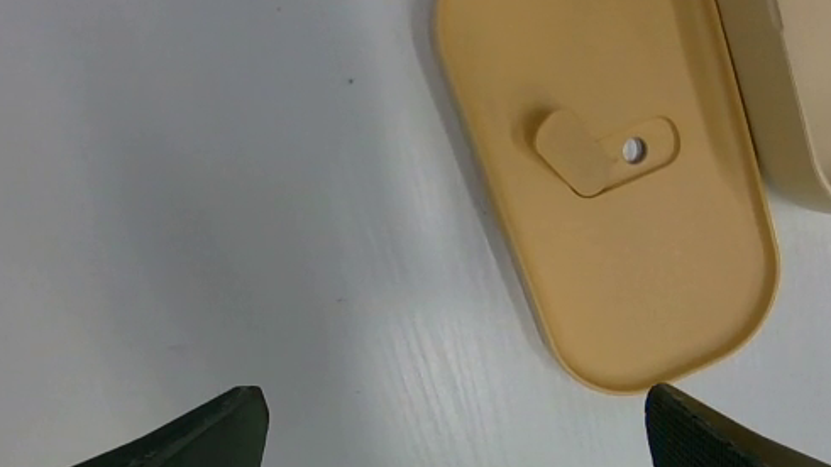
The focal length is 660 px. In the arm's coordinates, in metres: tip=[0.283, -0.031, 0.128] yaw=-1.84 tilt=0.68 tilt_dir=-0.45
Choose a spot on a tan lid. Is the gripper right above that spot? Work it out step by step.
Tan lid: pixel (584, 54)
Where the gripper would land: (412, 310)
Error right in the picture ≈ 0.063 m
Error up in the picture ≈ 0.094 m
Picture right, in the arm's axes = (cos(yaw), sin(yaw)) = (cos(-1.84), sin(-1.84)) = (-0.266, -0.964)
Picture up, in the arm's axes = (-sin(yaw), cos(yaw)) = (0.964, -0.266)
Move = error right × picture right + error up × picture up = 0.063 × (-0.266, -0.964) + 0.094 × (0.964, -0.266) = (0.074, -0.086) m
New position = tip + move = (0.283, -0.031) + (0.074, -0.086) = (0.357, -0.117) m
Length of the move = √(0.074² + (-0.086)²) = 0.113 m
Lined up (within 0.02 m)? 0.113 ≥ 0.02, so no
